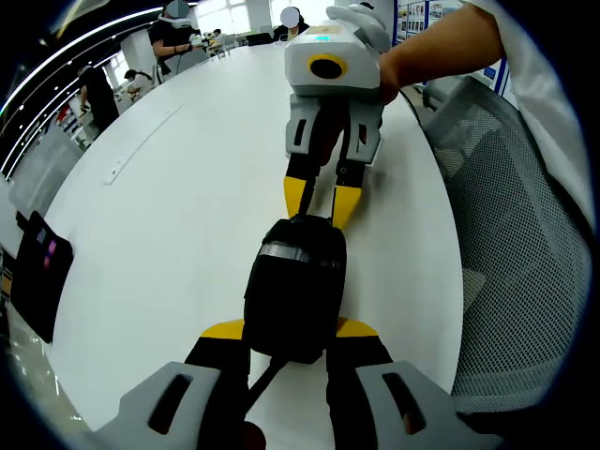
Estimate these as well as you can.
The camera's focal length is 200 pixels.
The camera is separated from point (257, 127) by 11.8 in.
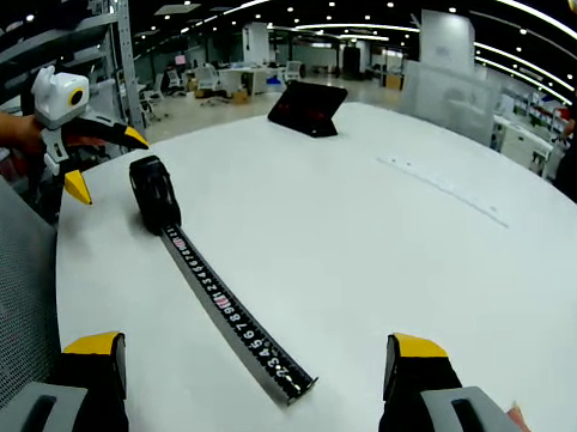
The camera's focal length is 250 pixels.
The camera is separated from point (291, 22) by 194.5 in.
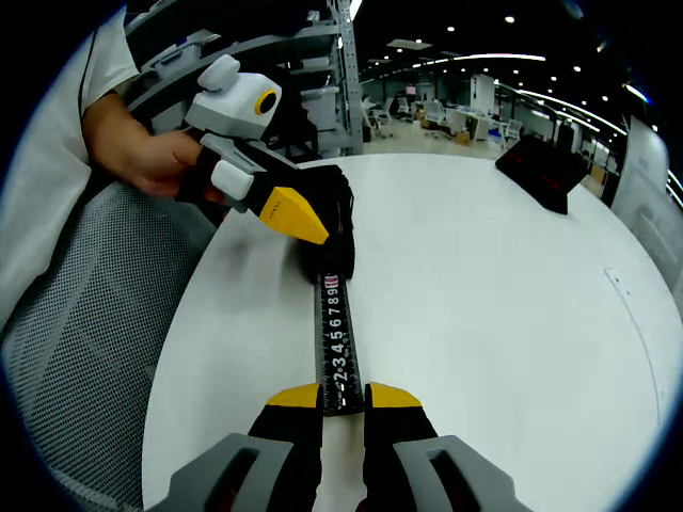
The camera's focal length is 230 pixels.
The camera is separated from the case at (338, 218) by 7.1 in.
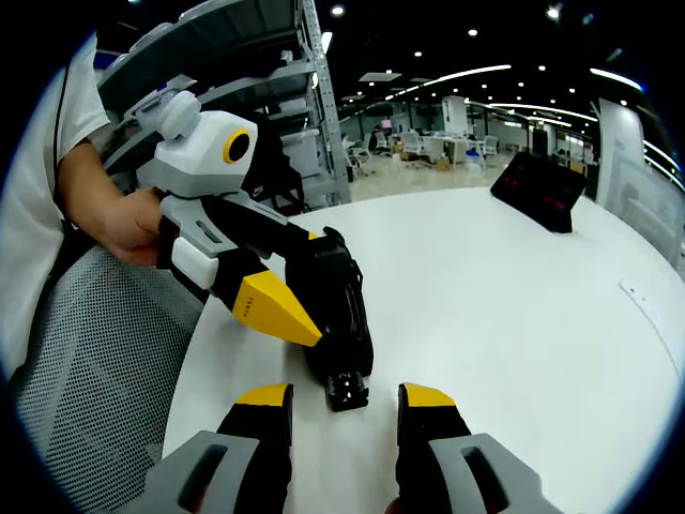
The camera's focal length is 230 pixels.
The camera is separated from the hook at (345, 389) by 5.3 in.
